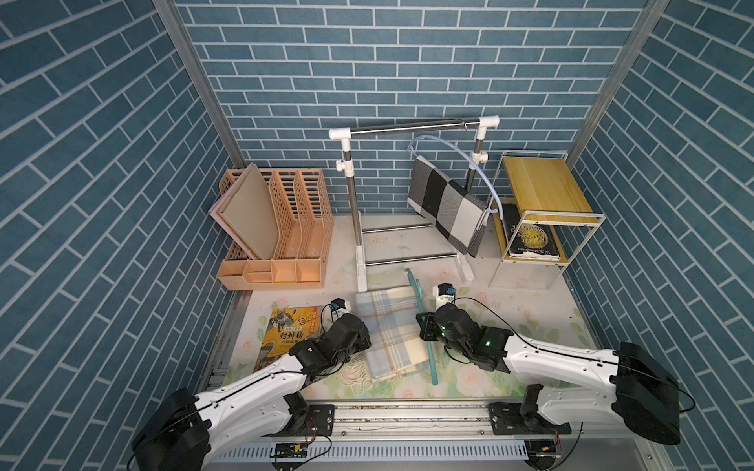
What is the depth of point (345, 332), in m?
0.619
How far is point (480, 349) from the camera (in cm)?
60.4
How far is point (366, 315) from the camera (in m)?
0.869
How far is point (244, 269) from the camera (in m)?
0.951
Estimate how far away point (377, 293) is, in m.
0.923
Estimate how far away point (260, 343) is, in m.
0.885
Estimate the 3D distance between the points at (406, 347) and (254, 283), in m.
0.560
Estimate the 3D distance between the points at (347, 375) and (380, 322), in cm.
17.2
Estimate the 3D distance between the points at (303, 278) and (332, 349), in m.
0.456
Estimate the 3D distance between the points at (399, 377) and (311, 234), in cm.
63.0
